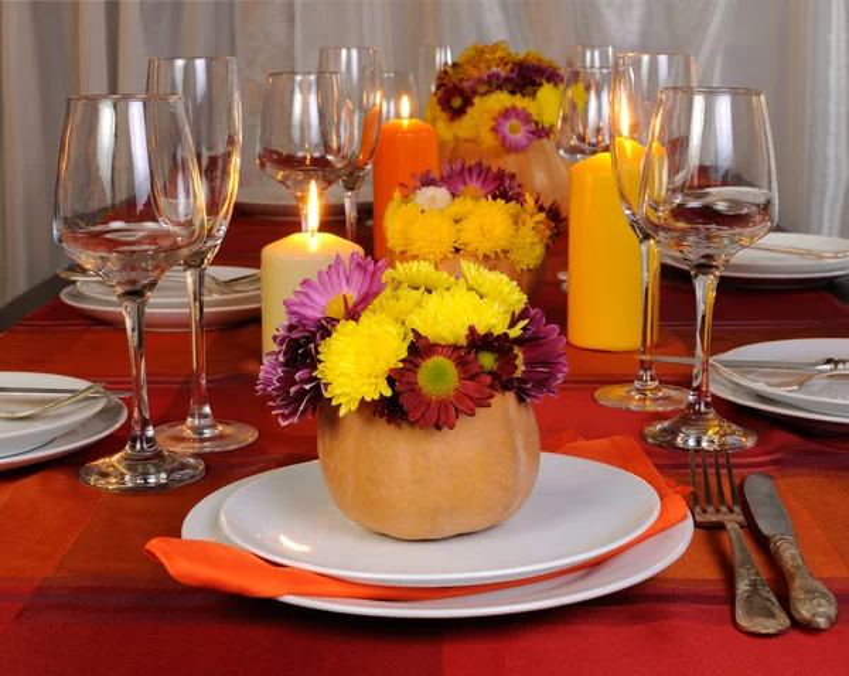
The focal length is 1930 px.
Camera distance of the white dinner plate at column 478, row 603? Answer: The depth is 939 millimeters.
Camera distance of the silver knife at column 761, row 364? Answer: The depth is 1357 millimeters.
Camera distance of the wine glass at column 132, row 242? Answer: The depth is 1145 millimeters.
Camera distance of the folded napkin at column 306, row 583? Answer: The depth is 941 millimeters.
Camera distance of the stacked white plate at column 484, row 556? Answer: The depth is 981 millimeters.
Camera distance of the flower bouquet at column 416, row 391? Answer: The depth is 970 millimeters.
